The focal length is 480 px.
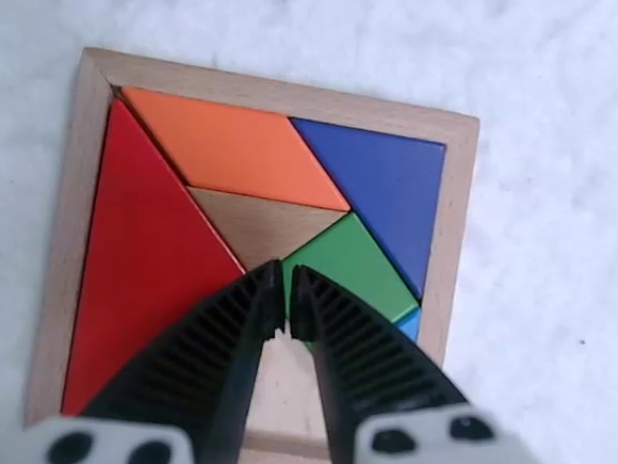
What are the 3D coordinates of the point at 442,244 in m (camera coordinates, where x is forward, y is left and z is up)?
(0.145, -0.040, -0.004)

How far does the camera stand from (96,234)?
0.467ft

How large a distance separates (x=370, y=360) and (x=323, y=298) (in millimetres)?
24

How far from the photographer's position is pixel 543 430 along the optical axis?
15.4 cm

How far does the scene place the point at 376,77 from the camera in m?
0.15

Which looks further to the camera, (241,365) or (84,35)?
(84,35)

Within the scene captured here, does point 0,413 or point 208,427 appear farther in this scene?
point 0,413

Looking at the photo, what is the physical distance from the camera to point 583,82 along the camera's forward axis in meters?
0.15

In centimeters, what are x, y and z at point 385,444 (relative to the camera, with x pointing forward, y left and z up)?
(7.4, -1.1, -3.2)

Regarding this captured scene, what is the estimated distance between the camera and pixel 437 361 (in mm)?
146

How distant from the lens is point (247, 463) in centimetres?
14.8

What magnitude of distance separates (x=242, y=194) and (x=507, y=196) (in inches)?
3.24

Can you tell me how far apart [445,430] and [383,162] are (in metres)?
0.08

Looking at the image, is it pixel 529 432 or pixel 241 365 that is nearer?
pixel 241 365

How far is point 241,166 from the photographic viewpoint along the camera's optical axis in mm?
142

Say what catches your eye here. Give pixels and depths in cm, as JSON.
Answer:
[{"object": "green square", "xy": [352, 271], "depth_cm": 14.4}, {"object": "blue triangle", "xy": [389, 186], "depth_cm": 14.3}, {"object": "orange parallelogram", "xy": [229, 148], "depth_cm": 14.2}, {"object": "square wooden tray", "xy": [453, 235], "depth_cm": 14.5}, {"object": "red triangle", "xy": [140, 256], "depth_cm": 14.3}]

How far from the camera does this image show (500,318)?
0.501 ft

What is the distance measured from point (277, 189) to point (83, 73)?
0.07 meters
